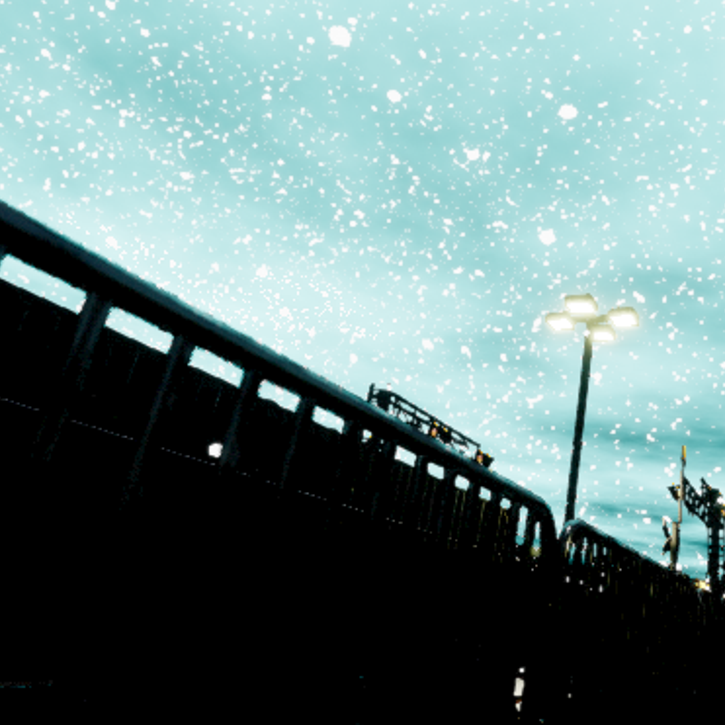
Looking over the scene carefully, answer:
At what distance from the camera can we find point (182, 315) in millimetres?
674

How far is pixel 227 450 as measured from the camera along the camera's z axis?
2.38 feet

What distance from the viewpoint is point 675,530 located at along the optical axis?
653 inches

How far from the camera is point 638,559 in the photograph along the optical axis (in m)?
2.01

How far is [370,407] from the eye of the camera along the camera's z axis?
35.5 inches

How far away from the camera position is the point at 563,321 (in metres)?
16.7

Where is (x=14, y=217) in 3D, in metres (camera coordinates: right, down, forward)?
(-0.27, -0.11, 0.56)

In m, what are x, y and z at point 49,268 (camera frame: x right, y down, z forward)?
(-0.26, -0.08, 0.59)

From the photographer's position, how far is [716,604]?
3438 millimetres

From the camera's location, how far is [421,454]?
1.02 m

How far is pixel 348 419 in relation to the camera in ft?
2.90
